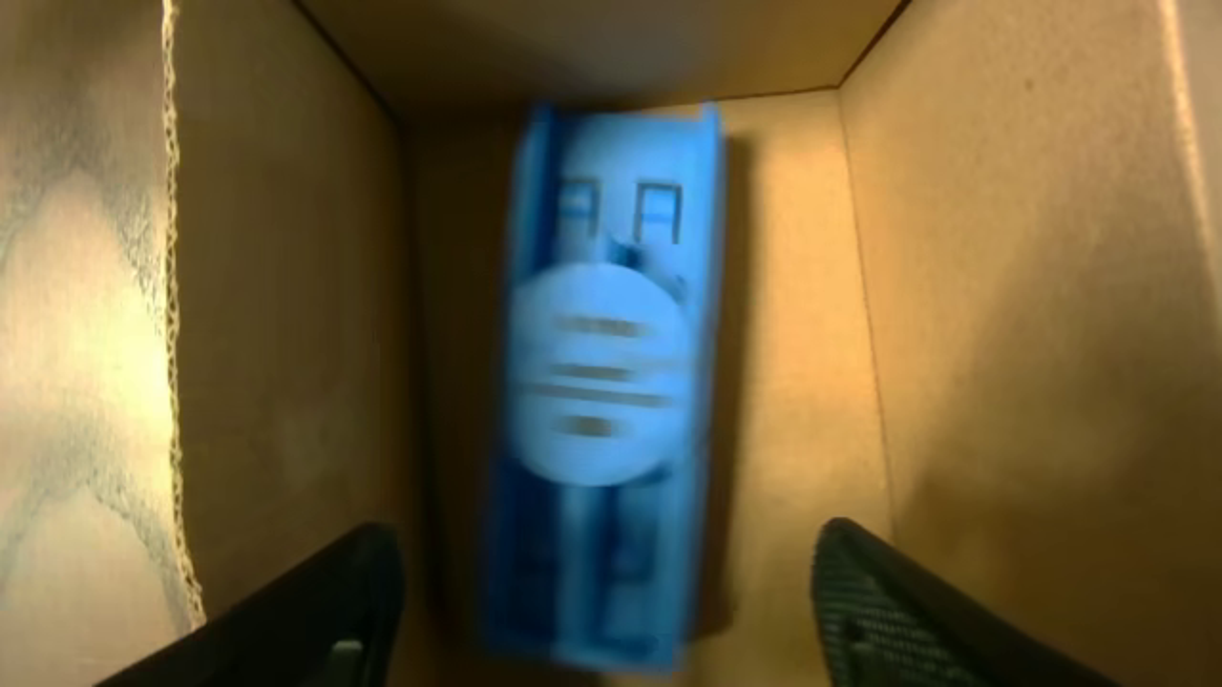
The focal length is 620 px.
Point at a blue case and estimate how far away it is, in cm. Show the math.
Location: (596, 512)
Edge pixels: (504, 376), (710, 391)
Size in the image = √((710 − 504)² + (391 − 376)²) = 207 px
Actual size ≈ 5.1 cm
Depth = focal length × actual size ÷ size in the image = 620 × 5.1 ÷ 207 = 15.3 cm
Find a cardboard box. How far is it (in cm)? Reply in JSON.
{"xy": [969, 353], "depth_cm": 13.5}
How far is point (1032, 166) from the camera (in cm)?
11.2
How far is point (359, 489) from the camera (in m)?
0.128
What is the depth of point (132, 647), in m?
0.178
